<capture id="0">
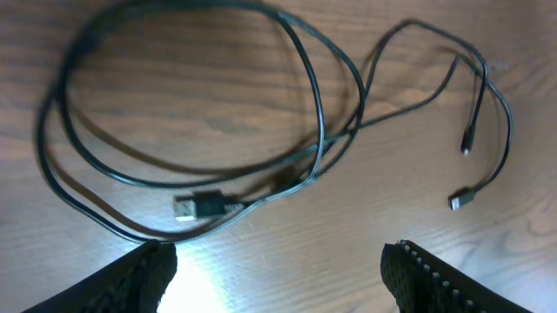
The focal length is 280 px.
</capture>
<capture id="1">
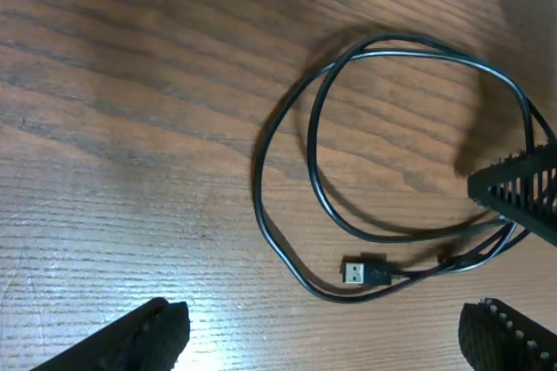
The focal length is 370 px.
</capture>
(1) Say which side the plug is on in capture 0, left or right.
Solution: right
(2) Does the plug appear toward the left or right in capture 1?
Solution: right
